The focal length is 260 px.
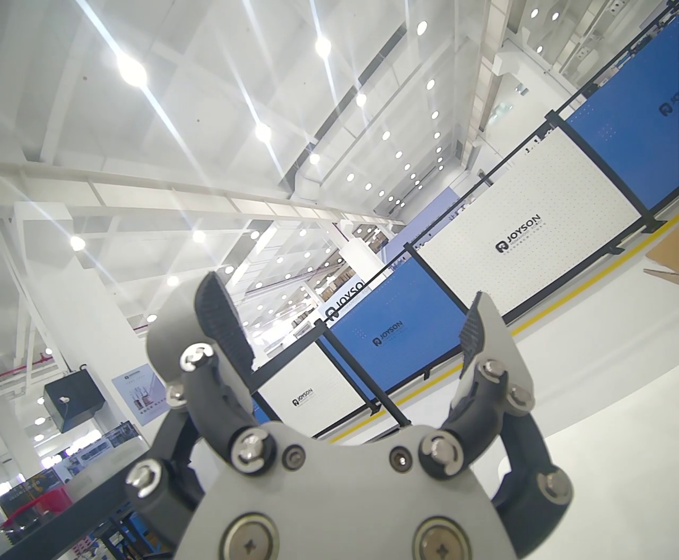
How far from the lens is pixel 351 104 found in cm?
890.3

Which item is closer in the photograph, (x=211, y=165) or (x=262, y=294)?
(x=211, y=165)

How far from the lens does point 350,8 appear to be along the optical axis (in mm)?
6357

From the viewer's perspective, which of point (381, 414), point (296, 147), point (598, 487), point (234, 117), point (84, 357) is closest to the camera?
point (598, 487)

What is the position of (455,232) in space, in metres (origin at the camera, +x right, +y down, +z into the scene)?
(0.989, -0.435, 2.276)

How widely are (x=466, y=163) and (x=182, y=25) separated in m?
12.942

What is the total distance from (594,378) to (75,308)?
6644mm

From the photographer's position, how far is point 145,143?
234.39 inches

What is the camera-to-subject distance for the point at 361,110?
928.2cm

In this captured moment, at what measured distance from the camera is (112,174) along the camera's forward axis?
5.877m

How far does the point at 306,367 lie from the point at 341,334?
63.7 centimetres

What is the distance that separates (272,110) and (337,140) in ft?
9.864

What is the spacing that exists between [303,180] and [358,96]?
11.693ft

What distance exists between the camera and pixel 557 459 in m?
0.398

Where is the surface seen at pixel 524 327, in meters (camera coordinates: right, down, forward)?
(1.483, 0.393, 2.064)

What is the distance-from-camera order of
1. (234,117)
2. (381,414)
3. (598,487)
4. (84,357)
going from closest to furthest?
(598,487), (381,414), (84,357), (234,117)

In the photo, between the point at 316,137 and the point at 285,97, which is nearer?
the point at 285,97

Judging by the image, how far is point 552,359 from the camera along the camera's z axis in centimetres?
148.8

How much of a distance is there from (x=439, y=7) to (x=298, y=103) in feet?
18.408

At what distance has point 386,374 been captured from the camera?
274.9cm

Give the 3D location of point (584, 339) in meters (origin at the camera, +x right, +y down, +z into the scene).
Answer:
(1.418, 0.352, 1.431)

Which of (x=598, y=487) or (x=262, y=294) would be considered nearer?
(x=598, y=487)

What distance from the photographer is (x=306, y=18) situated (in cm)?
597.7
